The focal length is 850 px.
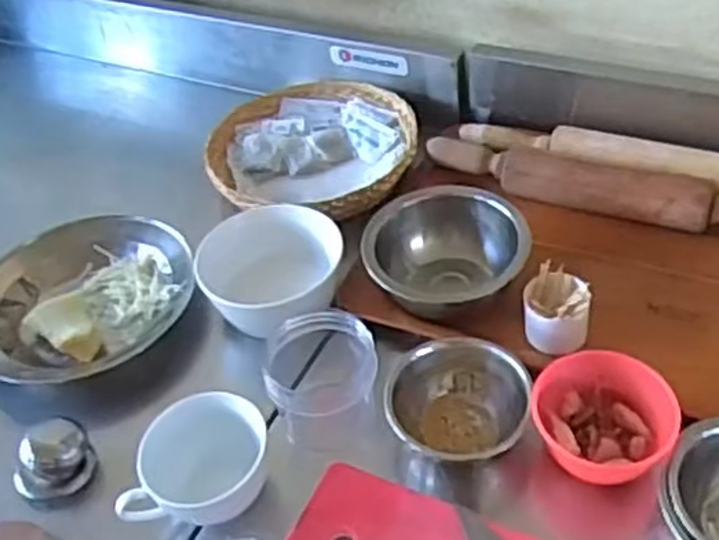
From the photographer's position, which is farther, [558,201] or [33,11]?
[33,11]

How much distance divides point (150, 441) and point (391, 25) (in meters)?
0.582

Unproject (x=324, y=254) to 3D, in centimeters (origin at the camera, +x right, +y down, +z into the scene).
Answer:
(-3.4, -1.6, 82.8)

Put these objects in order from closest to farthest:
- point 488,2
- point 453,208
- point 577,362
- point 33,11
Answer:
point 577,362 → point 453,208 → point 488,2 → point 33,11

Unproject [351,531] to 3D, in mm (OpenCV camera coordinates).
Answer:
(-5, 190, 642)

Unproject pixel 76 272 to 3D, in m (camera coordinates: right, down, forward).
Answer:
(-0.293, 0.001, 0.890)

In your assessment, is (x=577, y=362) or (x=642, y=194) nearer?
(x=577, y=362)

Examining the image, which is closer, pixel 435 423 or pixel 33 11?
pixel 435 423

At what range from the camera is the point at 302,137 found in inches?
38.54

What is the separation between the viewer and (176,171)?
126.4 centimetres

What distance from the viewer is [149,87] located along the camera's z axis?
123.9 cm

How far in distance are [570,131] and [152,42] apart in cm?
62.2

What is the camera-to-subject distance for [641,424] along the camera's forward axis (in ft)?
2.173

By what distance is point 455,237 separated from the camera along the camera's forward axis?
2.609 ft

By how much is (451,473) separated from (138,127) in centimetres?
77.9

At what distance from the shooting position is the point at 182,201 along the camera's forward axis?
126.0cm

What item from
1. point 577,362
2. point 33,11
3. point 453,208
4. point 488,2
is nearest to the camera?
point 577,362

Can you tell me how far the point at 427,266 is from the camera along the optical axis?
0.800 meters

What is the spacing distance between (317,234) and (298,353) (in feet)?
0.427

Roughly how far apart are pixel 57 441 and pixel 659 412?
47.3 cm

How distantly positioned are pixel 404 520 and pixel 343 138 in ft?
1.563

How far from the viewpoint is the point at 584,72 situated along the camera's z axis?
35.37 inches

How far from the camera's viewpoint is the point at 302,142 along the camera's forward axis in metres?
0.971
